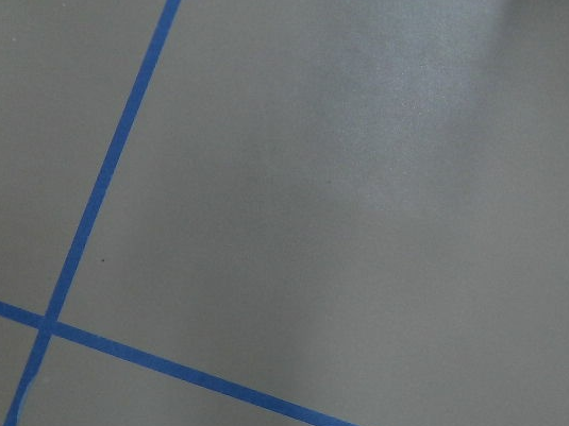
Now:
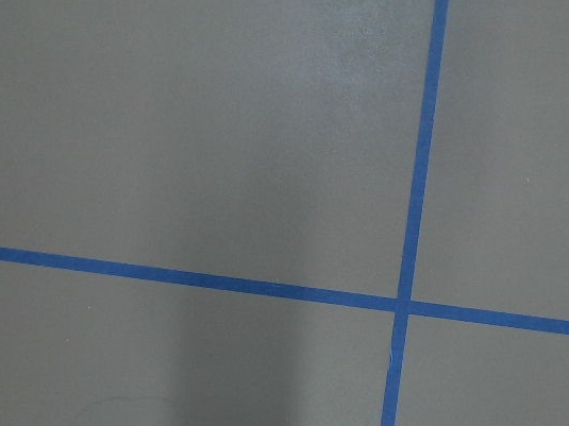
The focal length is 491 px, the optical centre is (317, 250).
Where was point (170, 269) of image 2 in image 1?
[347, 421]
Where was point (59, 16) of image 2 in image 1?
[279, 133]
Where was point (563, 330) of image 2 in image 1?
out of view
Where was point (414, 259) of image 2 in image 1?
out of view
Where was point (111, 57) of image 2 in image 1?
[326, 189]
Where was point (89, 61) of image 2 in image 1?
[303, 187]
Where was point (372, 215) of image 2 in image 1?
[562, 408]
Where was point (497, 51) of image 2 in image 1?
out of view
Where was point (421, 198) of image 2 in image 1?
out of view
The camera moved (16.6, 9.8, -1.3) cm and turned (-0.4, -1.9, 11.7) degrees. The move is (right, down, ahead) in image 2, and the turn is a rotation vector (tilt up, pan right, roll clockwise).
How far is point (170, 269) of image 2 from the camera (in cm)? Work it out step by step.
In image 1: (347, 421)
Lens distortion: small
Without the rotation = (347, 421) rotated by (0.4, 1.9, -11.7) degrees = (397, 407)
Shift in x = 397 - 170 = 227 px
Pixels from centre = 397 - 317 = 80 px
Depth = (focal length × move right - pixels from centre × move ahead) / shift = (491 × 16.6 - 80 × (-1.3)) / 227 = (8150.6 - (-104)) / 227 = 8254.6 / 227 = 36.4 cm
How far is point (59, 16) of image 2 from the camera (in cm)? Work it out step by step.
In image 1: (279, 133)
Lens distortion: small
Without the rotation = (279, 133) rotated by (0.4, 1.9, -11.7) degrees = (272, 138)
Shift in x = 272 - 59 = 213 px
Pixels from centre = 272 - 317 = -45 px
Depth = (focal length × move right - pixels from centre × move ahead) / shift = (491 × 16.6 - (-45) × (-1.3)) / 213 = (8150.6 - 58.5) / 213 = 8092.1 / 213 = 38.0 cm
